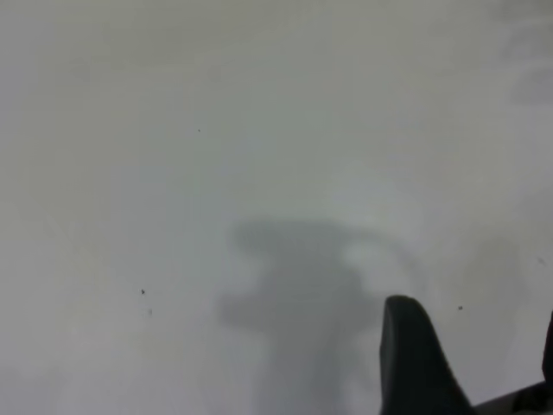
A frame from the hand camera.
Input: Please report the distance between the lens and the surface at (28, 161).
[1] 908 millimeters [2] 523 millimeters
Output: [2] 523 millimeters
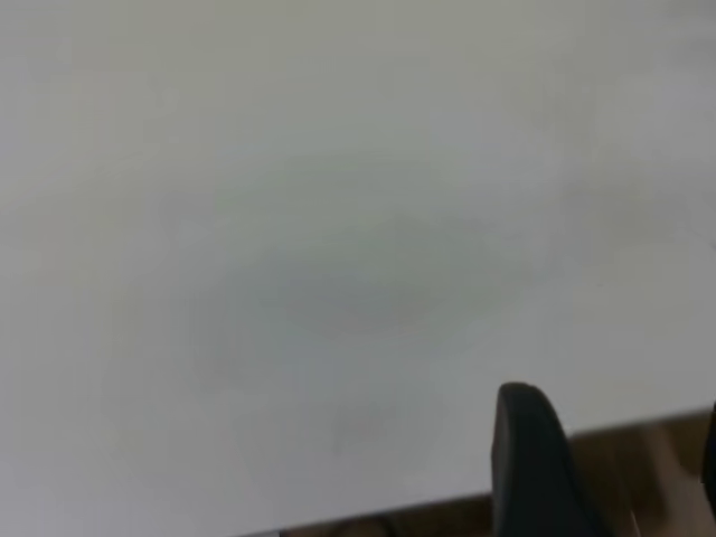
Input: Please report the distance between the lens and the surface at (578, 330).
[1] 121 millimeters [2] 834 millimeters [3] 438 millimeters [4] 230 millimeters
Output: [3] 438 millimeters
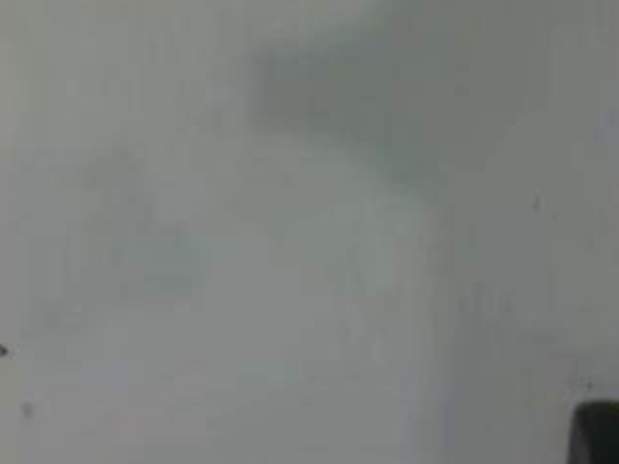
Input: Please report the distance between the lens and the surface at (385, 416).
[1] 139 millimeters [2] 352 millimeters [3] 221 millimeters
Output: [2] 352 millimeters
